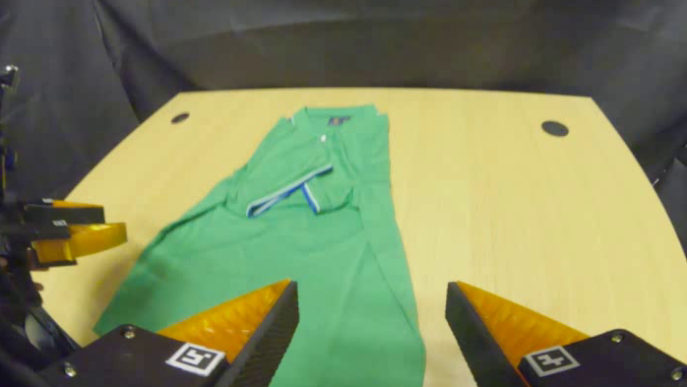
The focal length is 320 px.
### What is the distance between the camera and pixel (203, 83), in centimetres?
74.6 cm

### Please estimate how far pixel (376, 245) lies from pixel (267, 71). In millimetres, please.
559 mm

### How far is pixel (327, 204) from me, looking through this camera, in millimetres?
393 mm

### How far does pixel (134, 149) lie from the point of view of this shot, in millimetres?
586 mm

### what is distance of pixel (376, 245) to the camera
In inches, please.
13.7 in

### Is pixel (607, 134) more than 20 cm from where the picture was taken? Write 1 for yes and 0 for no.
1

